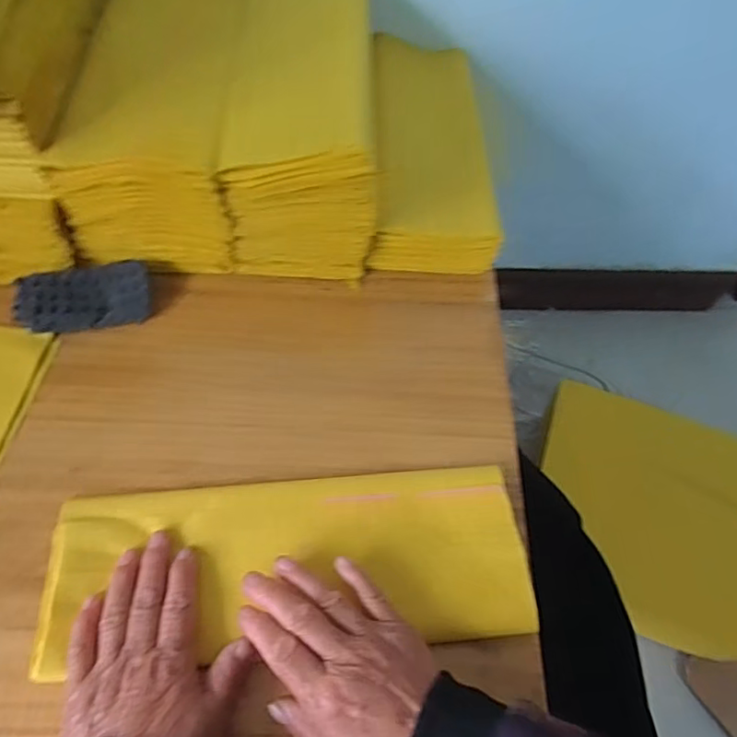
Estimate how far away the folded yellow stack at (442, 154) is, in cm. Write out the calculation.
Edges: (442, 49), (438, 274)
True span: about 23.9 cm
Apparent span = sqrt((442 - 438)^2 + (274 - 49)^2) = 225 px
Focal length: about 560 px
Distance from the camera = focal length * true span / apparent span = 560 * 23.9 / 225 = 59.5 cm
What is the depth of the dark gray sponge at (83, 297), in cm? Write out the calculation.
Edges: (13, 308), (152, 289)
True span: about 12.1 cm
Apparent span = sqrt((152 - 13)^2 + (308 - 289)^2) = 140 px
Distance from the camera = focal length * true span / apparent span = 560 * 12.1 / 140 = 48.4 cm
